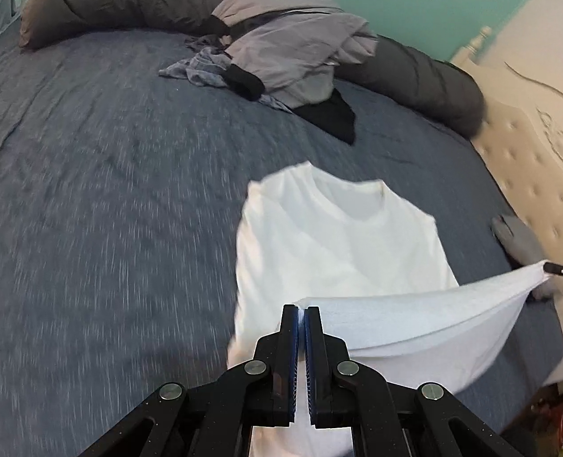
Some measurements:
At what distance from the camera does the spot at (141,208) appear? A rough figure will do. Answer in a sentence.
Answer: Seen from the camera, the spot at (141,208) lies at a depth of 30 centimeters.
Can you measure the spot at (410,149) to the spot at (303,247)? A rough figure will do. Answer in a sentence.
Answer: The spot at (410,149) and the spot at (303,247) sit about 56 centimeters from each other.
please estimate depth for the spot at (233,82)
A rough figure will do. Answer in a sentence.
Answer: The distance between the lens and the spot at (233,82) is 48 centimeters.
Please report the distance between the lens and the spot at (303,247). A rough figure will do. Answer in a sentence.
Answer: In camera coordinates, the spot at (303,247) has a depth of 36 centimeters.
